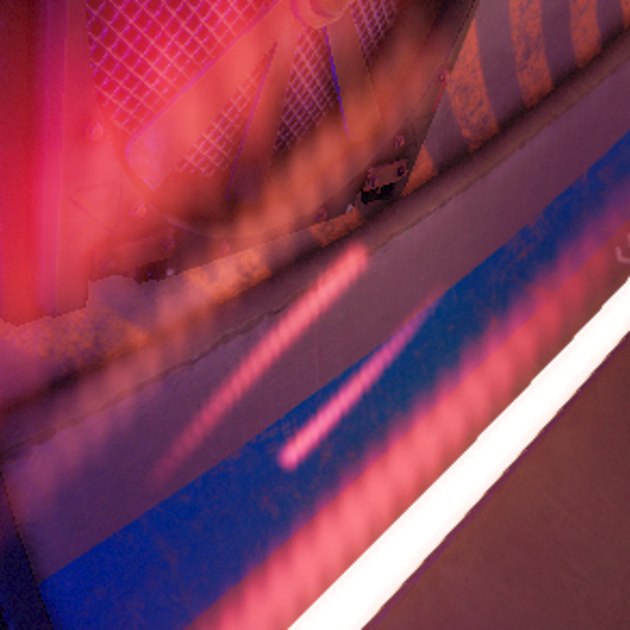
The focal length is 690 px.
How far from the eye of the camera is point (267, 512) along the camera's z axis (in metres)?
9.36

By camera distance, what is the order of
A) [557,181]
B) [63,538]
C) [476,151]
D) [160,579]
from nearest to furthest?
[63,538] → [160,579] → [476,151] → [557,181]

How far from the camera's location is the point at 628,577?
10.6 metres

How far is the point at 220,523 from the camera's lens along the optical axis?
8.92 m

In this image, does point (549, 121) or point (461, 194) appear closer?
point (461, 194)

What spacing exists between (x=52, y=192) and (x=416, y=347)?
24.9 feet

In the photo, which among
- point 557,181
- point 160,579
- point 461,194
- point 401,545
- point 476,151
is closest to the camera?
point 160,579

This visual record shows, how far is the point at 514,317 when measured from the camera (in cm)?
1312

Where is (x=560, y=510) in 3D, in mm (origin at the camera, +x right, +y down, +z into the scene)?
(4123, 3323, 11287)

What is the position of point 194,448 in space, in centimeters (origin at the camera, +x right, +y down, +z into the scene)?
(-150, 170, 849)

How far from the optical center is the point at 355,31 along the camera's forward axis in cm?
711

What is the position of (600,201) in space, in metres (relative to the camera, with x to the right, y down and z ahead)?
(6.11, -2.36, 14.91)

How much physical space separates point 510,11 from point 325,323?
590cm

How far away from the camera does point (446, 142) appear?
460 inches

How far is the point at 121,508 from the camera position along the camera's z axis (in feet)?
25.5

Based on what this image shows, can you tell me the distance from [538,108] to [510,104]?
33.0 inches

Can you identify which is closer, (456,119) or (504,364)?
(456,119)

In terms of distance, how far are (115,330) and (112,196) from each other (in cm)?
259

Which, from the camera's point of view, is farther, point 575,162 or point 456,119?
point 575,162

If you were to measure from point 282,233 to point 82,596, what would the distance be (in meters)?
4.65

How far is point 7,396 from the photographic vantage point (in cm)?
695

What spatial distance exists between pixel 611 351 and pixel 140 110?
37.0ft

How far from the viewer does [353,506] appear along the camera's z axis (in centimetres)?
1010
